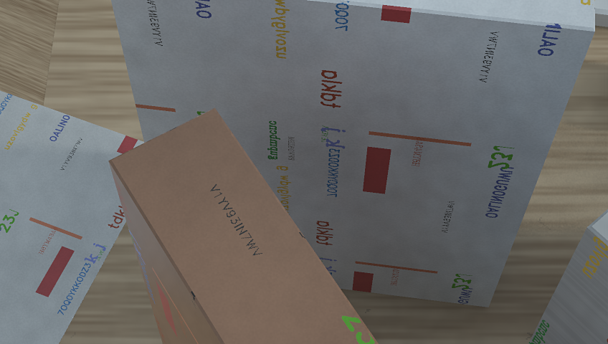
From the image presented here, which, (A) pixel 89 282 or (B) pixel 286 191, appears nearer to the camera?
(B) pixel 286 191

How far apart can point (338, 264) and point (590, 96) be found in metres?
0.179

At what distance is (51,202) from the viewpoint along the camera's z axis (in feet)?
1.762

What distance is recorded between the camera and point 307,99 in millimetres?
379

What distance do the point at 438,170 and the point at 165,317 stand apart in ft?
0.382

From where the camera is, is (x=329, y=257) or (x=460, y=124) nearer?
(x=460, y=124)

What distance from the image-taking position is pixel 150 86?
1.264ft

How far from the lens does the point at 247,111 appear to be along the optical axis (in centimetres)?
39.1

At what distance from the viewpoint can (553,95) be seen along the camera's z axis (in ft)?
1.172

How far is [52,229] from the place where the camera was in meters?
0.529

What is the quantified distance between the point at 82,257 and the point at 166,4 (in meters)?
0.212

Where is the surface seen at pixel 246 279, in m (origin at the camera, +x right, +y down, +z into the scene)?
(-0.016, 0.030, 0.301)

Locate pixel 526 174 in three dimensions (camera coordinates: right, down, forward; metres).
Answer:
(0.083, 0.001, 0.402)

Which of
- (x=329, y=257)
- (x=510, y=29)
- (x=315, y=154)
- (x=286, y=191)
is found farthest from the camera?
(x=329, y=257)

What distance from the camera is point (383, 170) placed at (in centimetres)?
41.4

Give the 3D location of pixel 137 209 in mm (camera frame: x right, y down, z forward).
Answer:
(-49, 11, 315)

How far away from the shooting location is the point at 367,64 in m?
0.357

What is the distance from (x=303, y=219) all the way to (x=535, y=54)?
0.150 meters

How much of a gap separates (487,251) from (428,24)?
0.154 m

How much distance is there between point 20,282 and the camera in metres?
0.515

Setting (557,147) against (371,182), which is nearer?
(371,182)

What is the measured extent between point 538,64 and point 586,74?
0.248 meters

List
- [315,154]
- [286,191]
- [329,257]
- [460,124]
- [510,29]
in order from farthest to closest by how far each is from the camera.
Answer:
[329,257], [286,191], [315,154], [460,124], [510,29]
